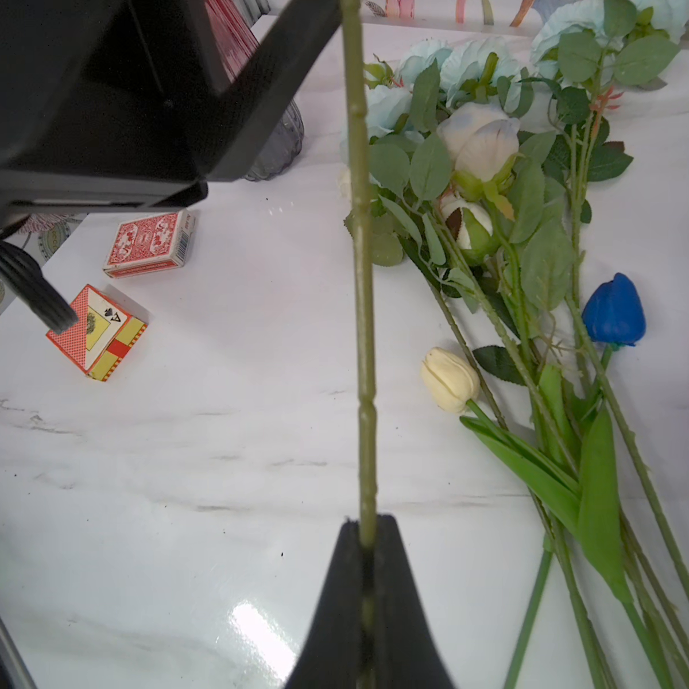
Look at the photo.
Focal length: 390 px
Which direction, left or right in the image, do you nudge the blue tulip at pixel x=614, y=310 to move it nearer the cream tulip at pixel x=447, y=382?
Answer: left
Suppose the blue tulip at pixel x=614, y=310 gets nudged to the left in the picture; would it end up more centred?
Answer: yes
